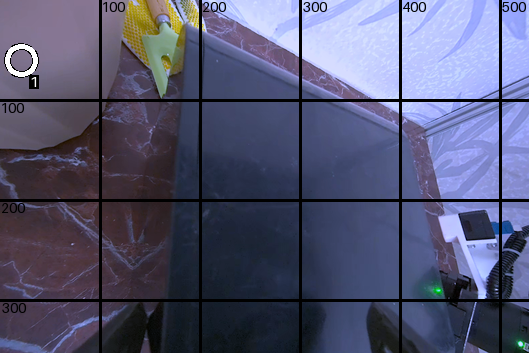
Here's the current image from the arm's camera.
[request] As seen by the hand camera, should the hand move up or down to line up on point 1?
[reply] Nudge it up.
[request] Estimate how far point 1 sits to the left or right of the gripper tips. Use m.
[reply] 0.114 meters to the left to line up with point 1.
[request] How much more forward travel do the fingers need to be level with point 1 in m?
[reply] 0.062 meters along the approach axis.
